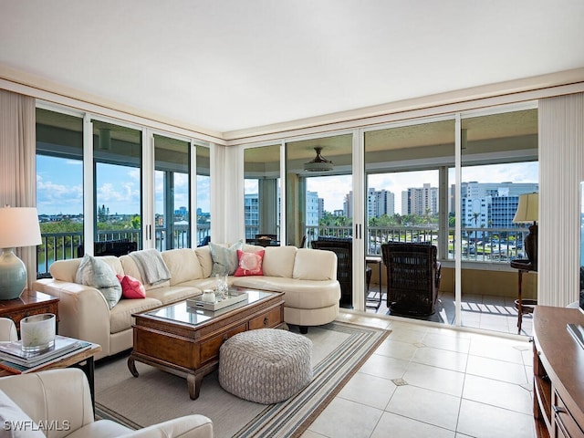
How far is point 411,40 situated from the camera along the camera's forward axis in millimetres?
2658

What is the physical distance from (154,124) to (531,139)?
4673 millimetres

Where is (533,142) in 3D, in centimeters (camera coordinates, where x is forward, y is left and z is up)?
(396, -274, 87)

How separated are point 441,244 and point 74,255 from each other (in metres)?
4.45

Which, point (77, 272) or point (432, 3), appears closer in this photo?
point (432, 3)

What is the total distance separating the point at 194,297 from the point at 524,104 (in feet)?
13.1

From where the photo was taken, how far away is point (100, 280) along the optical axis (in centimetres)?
323

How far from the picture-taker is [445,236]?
4422mm

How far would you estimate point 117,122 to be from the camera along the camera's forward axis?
14.2 ft

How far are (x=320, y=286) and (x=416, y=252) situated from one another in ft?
4.24

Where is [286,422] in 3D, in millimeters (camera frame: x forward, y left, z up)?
(2234, 32, -1303)

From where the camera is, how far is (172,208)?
5121 mm

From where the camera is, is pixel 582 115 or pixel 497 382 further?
pixel 582 115

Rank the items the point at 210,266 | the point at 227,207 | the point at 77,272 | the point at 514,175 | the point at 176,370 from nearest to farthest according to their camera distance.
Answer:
the point at 176,370
the point at 77,272
the point at 514,175
the point at 210,266
the point at 227,207

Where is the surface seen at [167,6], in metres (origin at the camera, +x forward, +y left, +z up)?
(2.22, 0.79, 1.35)

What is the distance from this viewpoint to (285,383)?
8.04ft

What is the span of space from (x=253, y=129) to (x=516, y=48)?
356 cm

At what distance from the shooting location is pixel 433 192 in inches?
175

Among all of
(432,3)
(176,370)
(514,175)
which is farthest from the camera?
(514,175)

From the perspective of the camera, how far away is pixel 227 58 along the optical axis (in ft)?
9.76

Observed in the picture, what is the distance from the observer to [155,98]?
3994mm

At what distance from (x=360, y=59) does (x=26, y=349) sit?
3.06 m
